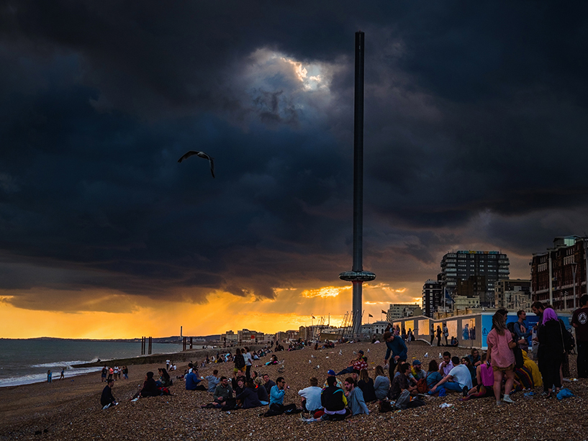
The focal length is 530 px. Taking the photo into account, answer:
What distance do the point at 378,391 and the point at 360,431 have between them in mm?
3177

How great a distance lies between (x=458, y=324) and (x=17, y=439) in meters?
30.4

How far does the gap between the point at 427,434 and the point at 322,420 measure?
10.8 feet

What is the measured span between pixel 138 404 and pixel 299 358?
20.2 metres

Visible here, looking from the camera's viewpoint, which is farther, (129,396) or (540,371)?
(129,396)

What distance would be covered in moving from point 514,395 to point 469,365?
3.07 meters

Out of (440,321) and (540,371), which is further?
(440,321)

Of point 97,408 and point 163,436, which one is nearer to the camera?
point 163,436

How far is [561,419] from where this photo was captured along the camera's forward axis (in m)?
9.54

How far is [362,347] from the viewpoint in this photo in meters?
44.2

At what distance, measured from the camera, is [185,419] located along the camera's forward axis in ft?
52.1

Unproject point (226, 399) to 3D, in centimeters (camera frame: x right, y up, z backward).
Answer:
(-217, -576, -1687)

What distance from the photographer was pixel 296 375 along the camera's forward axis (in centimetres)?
2607

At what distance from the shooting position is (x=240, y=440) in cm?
1244

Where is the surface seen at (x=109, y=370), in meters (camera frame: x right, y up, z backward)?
(-20.49, -16.68, -57.89)

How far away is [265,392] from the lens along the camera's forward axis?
55.2 feet

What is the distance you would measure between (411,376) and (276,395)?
3750 mm

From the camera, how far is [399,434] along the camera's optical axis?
1052 cm

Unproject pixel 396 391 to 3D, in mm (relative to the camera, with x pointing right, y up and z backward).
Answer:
(2681, -4477, -13836)

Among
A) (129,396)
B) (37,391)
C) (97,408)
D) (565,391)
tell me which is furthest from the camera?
(37,391)

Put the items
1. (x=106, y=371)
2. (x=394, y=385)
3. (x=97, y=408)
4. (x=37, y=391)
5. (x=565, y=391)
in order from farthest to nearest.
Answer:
(x=106, y=371) → (x=37, y=391) → (x=97, y=408) → (x=394, y=385) → (x=565, y=391)

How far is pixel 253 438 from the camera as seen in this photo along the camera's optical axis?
1234 centimetres

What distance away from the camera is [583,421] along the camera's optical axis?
932cm
